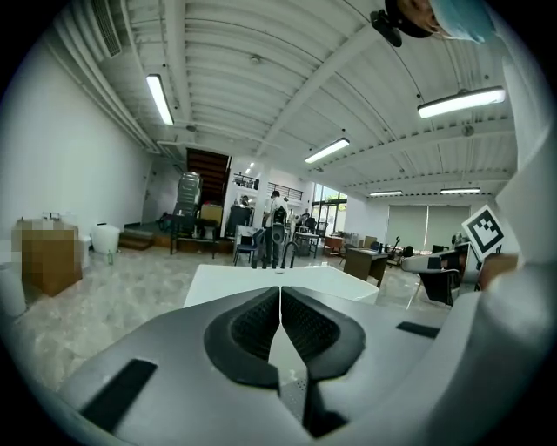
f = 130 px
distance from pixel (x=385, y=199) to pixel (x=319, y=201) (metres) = 2.90
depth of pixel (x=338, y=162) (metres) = 3.01
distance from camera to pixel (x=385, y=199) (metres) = 4.69
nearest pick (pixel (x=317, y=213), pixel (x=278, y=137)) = pixel (x=278, y=137)
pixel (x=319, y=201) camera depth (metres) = 5.51
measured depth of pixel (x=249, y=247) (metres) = 2.62
